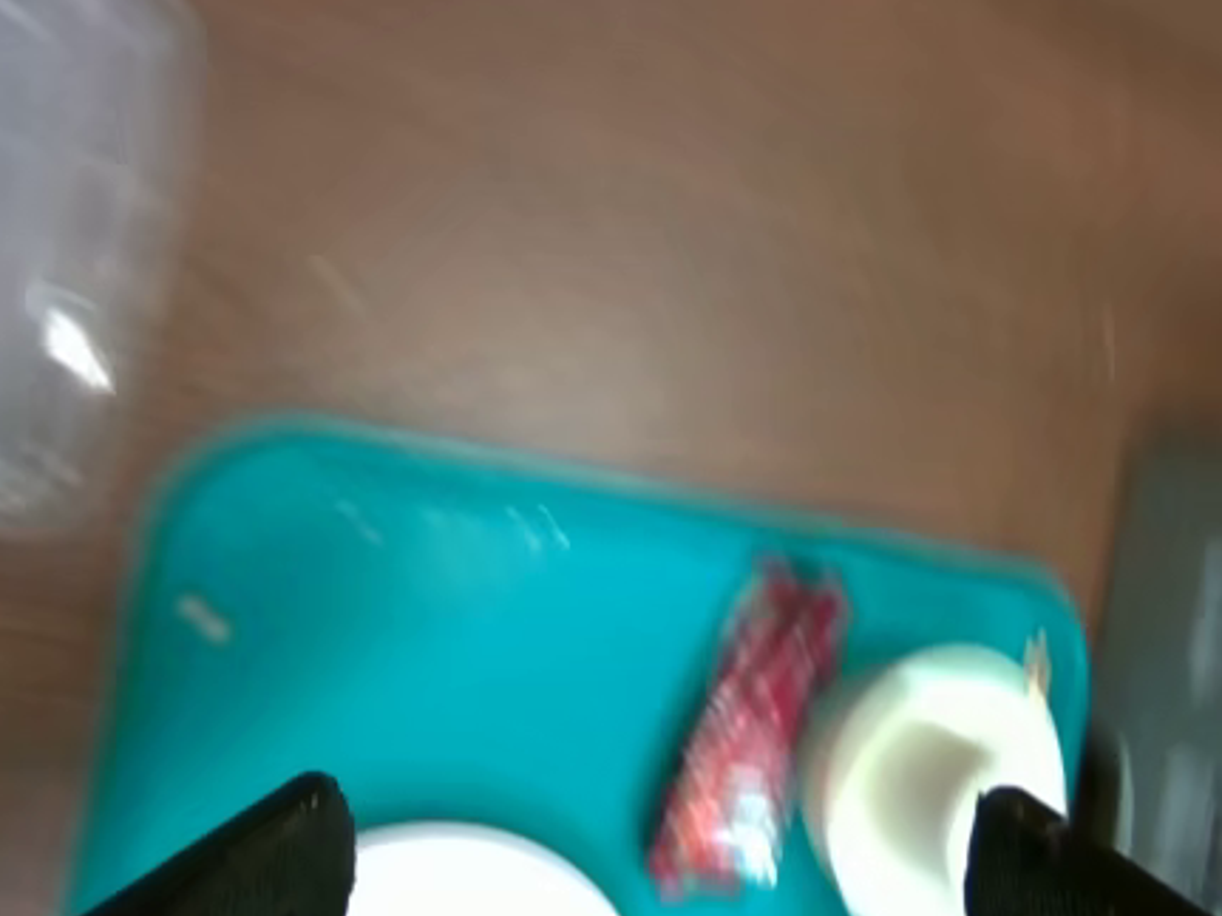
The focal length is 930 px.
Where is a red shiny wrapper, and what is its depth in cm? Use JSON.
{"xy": [713, 852], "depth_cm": 37.5}
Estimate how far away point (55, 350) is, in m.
0.297
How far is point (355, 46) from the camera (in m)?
0.327
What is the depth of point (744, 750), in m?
0.380
